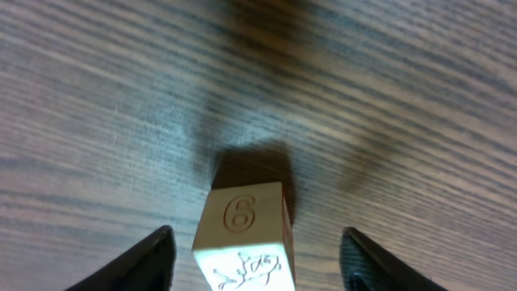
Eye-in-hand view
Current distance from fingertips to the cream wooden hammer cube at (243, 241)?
~0.013 metres
